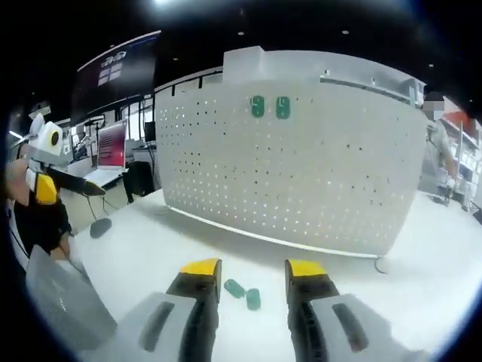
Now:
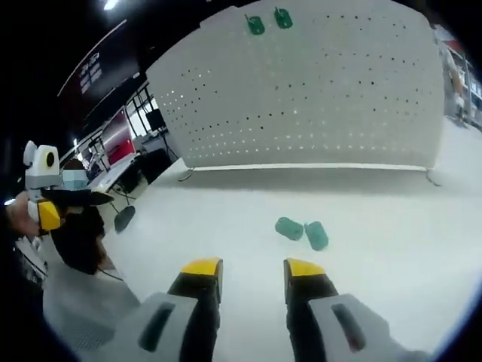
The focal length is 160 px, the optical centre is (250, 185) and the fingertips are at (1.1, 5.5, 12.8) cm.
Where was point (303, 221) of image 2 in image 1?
[245, 287]
